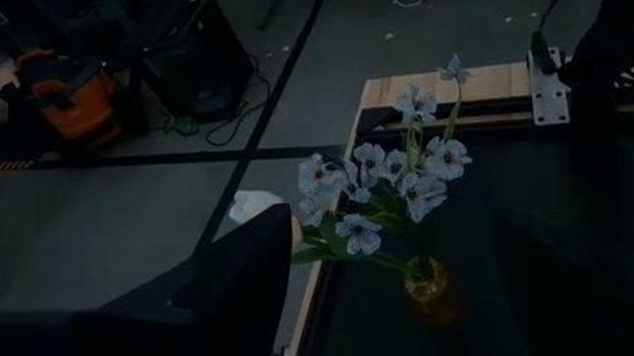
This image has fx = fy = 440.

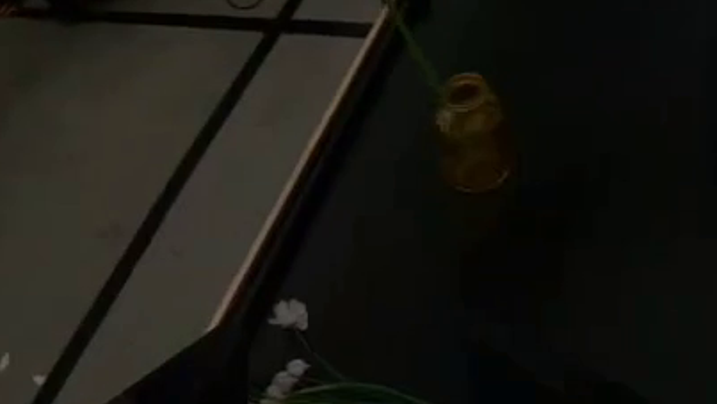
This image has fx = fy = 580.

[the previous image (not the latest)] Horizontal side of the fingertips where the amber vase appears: right
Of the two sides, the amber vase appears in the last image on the right.
